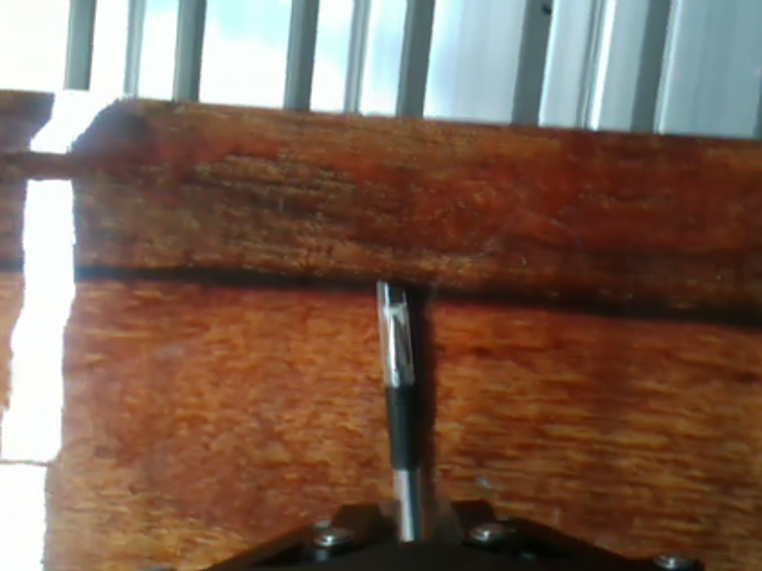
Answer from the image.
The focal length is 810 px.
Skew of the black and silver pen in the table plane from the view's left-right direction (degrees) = 85°
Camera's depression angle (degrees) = 81°
